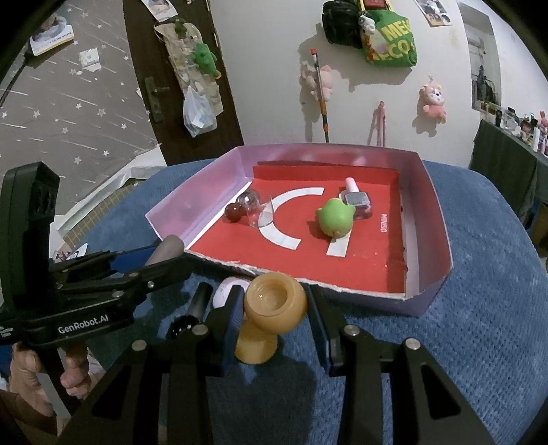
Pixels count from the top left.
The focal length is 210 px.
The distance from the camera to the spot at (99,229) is 411 mm.
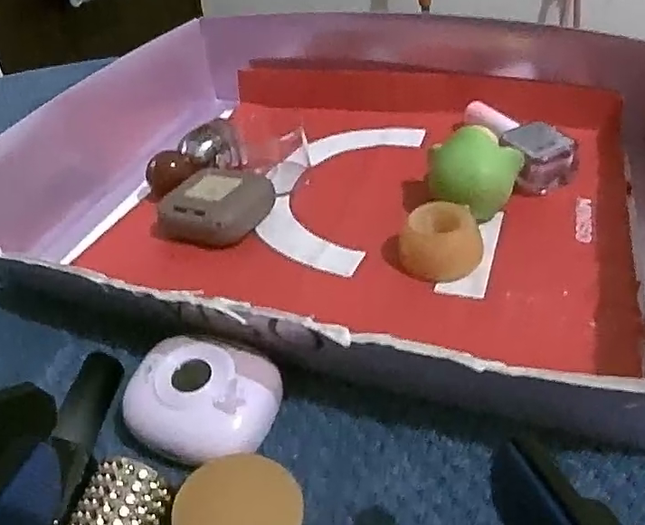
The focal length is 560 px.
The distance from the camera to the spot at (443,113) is 331 mm.
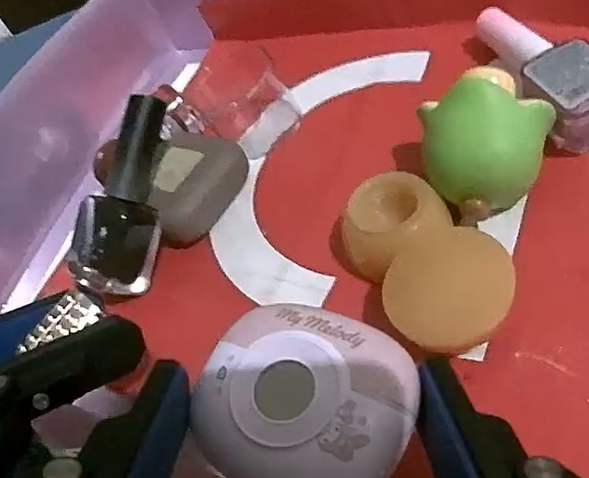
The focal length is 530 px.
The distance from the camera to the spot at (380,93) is 222 mm.
